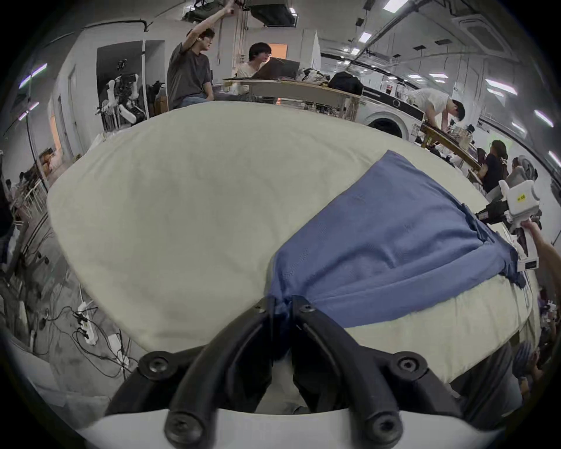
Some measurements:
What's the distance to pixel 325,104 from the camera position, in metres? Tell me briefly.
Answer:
I'd estimate 1.036 m.
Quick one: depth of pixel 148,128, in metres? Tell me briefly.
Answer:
Looks like 0.361 m.
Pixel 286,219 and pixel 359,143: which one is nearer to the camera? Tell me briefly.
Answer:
That would be pixel 286,219.
